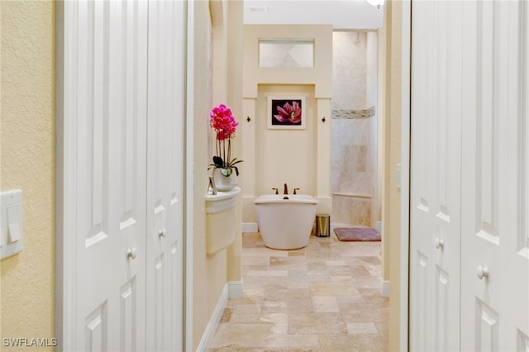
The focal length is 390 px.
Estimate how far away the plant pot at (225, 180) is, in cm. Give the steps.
Edges: (213, 176), (238, 176)
True size ~ 17.3 cm
Size in pixels = 238 - 213 = 25 px
Depth = focal length * true size / size in pixels = 390 * 17.3 / 25 = 269.9 cm
